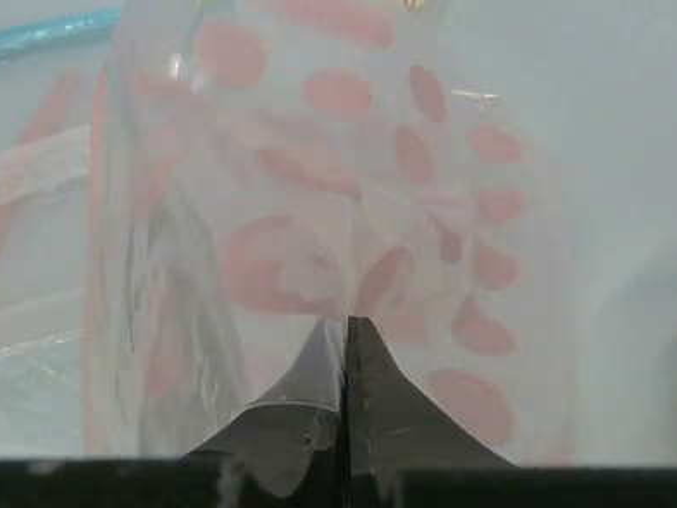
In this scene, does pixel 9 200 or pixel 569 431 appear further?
pixel 9 200

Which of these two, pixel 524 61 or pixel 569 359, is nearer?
pixel 569 359

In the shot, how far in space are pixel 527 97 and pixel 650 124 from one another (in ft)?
0.28

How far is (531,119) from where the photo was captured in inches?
17.72

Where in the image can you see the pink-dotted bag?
[341,185]

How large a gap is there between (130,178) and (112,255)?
0.06 metres

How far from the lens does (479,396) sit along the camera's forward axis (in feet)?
1.17

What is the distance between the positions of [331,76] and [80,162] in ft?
0.63

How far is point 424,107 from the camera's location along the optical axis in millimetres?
464

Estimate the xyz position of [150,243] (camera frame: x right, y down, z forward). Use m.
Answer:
(-0.122, -0.009, 0.427)

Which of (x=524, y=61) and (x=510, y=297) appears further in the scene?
(x=524, y=61)

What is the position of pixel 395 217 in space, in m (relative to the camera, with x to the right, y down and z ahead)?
(0.038, -0.026, 0.420)

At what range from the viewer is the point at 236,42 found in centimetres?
51.4

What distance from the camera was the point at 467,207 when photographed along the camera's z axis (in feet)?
1.38

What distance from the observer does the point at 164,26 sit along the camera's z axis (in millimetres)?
527

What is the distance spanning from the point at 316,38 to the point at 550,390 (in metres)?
0.31

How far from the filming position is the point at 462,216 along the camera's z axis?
16.43 inches

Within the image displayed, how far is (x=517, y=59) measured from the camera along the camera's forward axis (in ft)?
1.57
